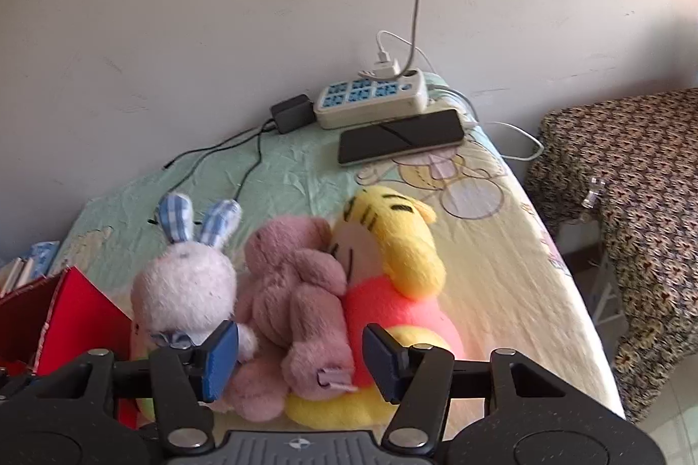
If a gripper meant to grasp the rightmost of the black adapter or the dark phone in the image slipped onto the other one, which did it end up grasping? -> The black adapter.
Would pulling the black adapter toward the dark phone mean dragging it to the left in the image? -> No.
